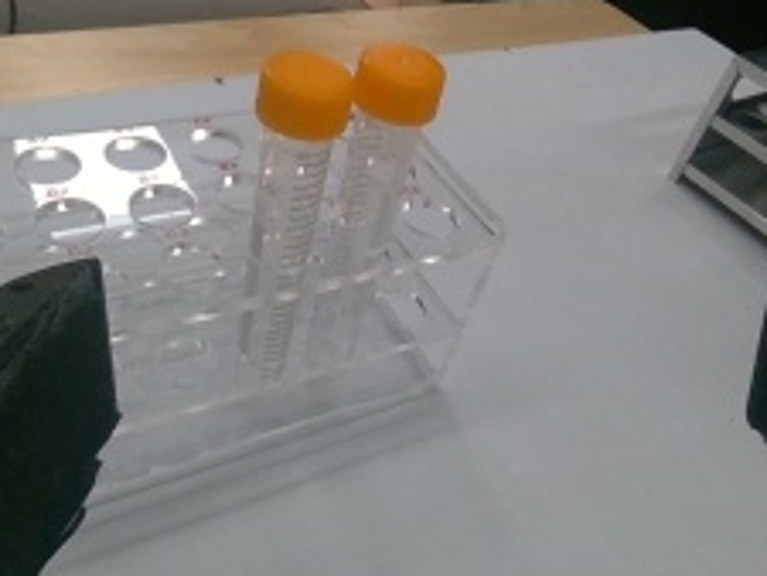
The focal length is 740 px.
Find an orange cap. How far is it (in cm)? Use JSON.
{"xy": [301, 103], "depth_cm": 15.5}
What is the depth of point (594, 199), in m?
0.370
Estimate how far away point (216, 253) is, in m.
0.182
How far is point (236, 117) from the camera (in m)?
0.233
